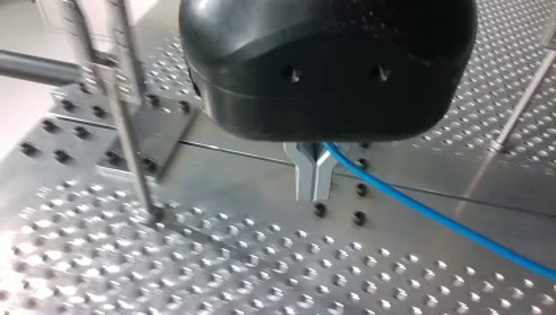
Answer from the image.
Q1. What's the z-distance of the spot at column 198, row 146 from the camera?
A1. 13.8 inches.

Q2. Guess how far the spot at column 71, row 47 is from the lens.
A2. 65.9 inches.

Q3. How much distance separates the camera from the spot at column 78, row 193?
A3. 11.9 inches.

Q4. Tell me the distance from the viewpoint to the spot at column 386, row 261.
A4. 11.1 inches.

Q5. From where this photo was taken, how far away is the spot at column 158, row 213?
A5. 11.6 inches.

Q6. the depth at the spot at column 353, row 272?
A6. 10.9 inches.

